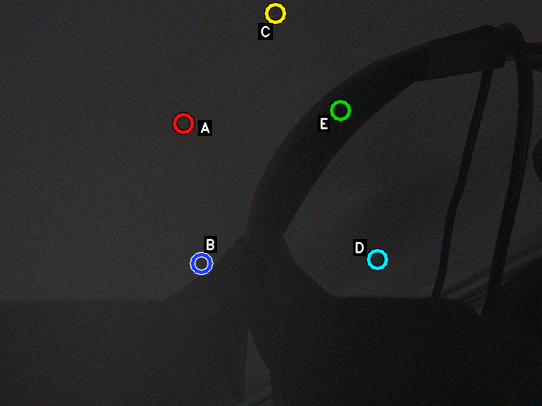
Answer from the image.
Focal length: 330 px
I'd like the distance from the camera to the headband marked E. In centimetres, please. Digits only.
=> 9.3
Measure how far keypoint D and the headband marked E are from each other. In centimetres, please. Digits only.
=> 23.4
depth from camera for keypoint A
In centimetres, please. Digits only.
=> 28.2
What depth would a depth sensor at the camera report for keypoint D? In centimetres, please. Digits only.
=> 30.1
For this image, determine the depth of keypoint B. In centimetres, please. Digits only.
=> 29.7
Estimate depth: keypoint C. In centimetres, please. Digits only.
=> 27.4
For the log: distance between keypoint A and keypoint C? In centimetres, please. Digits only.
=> 12.0
